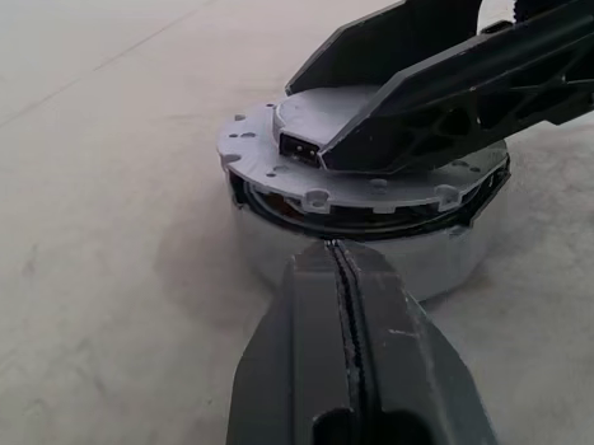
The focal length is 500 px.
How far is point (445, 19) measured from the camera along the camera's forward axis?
16.9 cm

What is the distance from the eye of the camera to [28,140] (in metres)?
0.231

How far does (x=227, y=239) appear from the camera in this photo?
165 mm

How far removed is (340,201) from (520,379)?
59mm

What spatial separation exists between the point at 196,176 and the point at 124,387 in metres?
0.095

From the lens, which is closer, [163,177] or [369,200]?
[369,200]

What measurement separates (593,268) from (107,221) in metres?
0.155

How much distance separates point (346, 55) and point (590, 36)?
77 millimetres

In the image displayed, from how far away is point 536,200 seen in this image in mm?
170

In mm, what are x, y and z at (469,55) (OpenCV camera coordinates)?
(39, -37, 112)

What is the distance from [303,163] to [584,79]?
0.236 feet

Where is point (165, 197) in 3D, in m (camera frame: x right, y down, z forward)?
(-0.049, -0.009, 0.186)

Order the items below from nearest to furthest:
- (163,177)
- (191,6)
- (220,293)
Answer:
(220,293) < (163,177) < (191,6)

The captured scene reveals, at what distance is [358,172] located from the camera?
131mm

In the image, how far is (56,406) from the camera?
0.387ft

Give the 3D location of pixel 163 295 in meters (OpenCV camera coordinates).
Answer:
(-0.039, 0.021, 0.146)

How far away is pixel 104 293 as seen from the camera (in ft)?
0.484

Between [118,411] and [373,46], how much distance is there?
0.442ft

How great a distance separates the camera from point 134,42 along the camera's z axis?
1.133 feet

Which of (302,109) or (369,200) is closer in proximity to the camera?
(369,200)

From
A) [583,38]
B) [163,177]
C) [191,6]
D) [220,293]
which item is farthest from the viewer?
[191,6]

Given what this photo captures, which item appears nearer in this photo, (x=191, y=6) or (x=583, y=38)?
(x=583, y=38)

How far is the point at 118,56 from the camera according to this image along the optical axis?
1.057 feet
